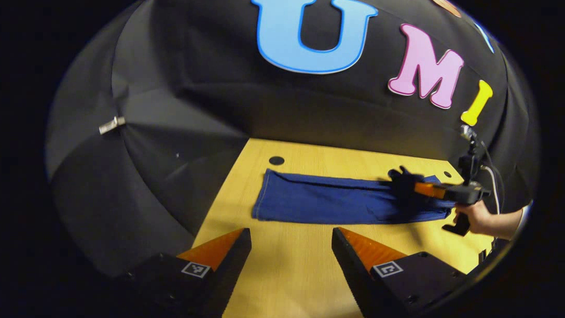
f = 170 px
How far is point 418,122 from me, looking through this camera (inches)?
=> 18.6 in
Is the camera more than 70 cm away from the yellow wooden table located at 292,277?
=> nope
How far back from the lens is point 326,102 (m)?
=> 0.483 m
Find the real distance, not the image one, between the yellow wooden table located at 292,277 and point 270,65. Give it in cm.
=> 60.9 cm
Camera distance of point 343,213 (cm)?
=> 43.1 cm
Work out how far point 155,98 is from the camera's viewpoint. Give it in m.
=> 0.402 m
